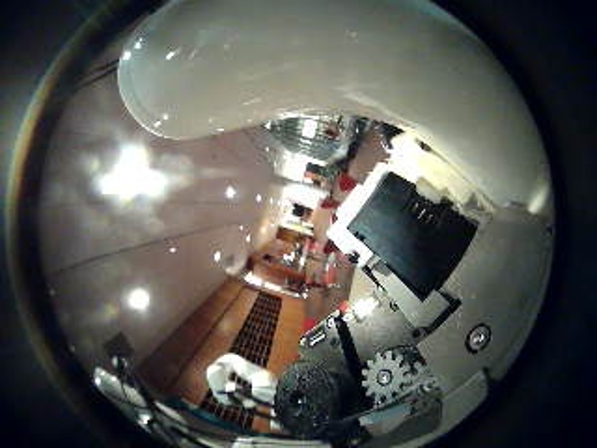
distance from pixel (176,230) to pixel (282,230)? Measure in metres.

5.24 meters

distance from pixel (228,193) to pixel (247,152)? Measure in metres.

1.07 meters

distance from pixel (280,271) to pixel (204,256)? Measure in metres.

3.40 meters

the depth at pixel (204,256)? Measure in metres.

2.76 meters

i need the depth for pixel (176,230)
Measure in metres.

1.83 meters

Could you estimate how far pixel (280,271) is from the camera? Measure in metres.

5.58 meters

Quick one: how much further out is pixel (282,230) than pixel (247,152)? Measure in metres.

3.86 meters

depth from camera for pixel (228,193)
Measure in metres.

2.98 meters

